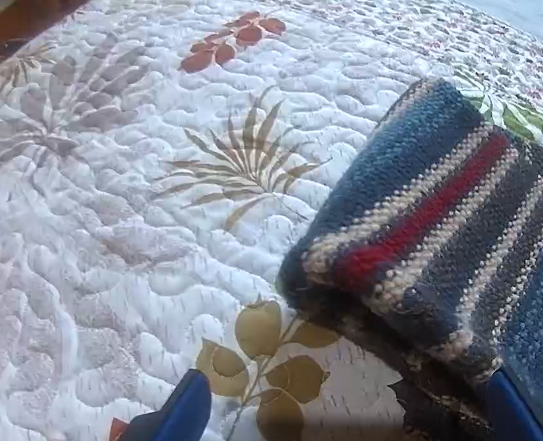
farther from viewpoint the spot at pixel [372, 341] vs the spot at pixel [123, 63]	The spot at pixel [123, 63].
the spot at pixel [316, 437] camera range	14.8cm.
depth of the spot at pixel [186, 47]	31.8cm.
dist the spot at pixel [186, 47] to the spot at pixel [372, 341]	28.2cm.
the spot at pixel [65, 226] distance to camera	22.1cm.
